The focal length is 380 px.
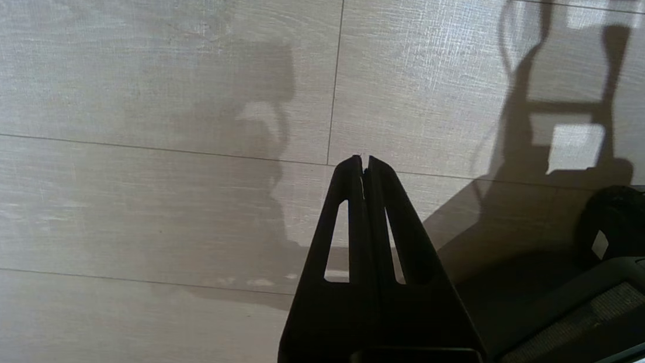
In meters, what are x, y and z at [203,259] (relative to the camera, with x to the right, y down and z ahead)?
(-0.159, 0.104, 0.507)

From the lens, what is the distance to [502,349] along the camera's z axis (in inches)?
12.38

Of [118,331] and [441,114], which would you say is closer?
[441,114]

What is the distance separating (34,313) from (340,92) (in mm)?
546

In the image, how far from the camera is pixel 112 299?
53.9 cm

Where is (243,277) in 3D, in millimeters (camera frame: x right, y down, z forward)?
(-107, 131, 515)

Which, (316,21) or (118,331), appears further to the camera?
(118,331)

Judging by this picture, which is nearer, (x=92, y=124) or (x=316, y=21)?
(x=316, y=21)

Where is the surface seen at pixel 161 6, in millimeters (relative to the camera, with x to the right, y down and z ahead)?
(-163, -178, 386)

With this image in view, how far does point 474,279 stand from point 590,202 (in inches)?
6.65

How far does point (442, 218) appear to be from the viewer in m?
0.471

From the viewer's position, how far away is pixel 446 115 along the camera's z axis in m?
0.420

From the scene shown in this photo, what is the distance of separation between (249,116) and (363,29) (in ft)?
0.507

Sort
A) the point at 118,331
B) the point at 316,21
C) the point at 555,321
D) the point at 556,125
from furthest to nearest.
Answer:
the point at 118,331 > the point at 556,125 > the point at 316,21 > the point at 555,321

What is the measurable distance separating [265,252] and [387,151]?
8.12 inches

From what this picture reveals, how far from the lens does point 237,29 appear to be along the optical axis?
15.45 inches

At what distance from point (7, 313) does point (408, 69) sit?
0.654 meters

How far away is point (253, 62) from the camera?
40.5cm

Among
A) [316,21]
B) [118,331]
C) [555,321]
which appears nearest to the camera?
[555,321]

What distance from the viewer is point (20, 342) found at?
578mm

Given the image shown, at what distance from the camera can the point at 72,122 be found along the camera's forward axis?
1.441ft

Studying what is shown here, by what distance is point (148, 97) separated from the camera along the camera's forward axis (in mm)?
424

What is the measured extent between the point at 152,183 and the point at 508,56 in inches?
16.97
